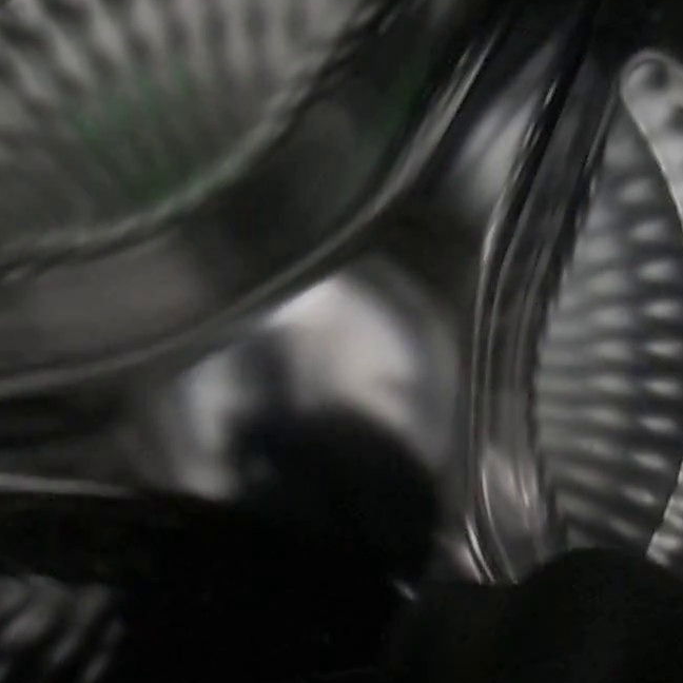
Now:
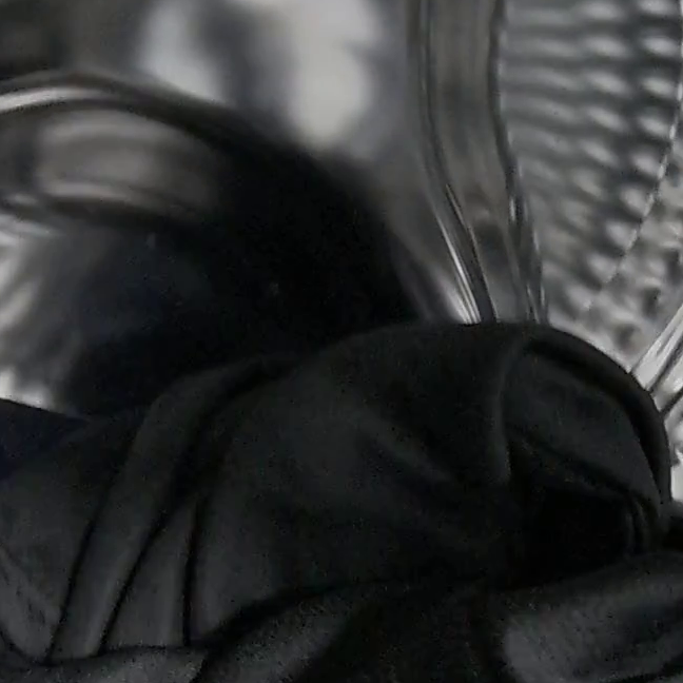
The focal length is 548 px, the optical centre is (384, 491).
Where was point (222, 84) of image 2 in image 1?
[283, 460]
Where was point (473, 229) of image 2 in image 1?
[515, 575]
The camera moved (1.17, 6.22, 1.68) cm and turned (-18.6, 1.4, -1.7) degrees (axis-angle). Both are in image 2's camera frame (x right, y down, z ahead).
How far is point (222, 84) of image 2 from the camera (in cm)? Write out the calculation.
Match in image 1: (283, 460)
Lens distortion: too large to triangulate
Depth ≈ 14.0 cm
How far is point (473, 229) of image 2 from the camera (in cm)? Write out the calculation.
Match in image 1: (515, 575)
Lens distortion: too large to triangulate
Depth ≈ 18.7 cm
